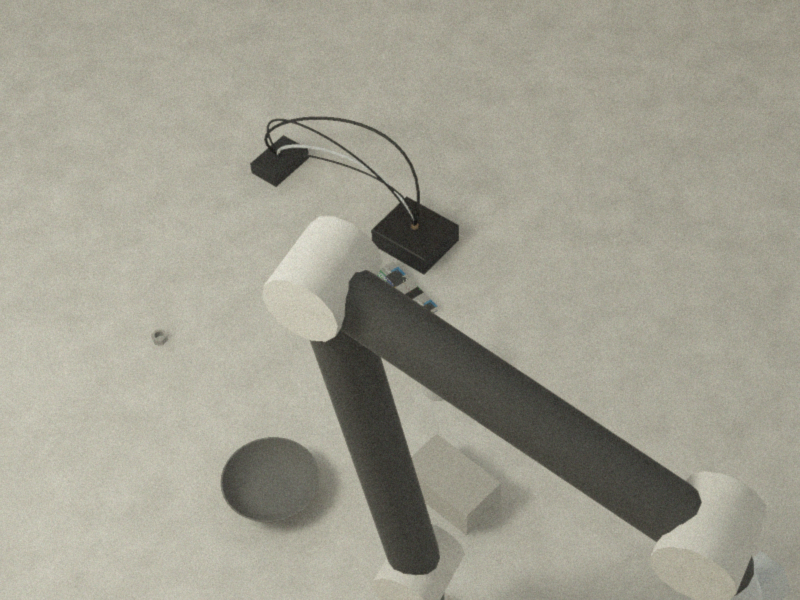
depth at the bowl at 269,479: 229 cm
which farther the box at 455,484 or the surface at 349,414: the box at 455,484
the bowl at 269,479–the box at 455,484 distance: 31 cm
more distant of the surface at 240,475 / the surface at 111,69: the surface at 111,69
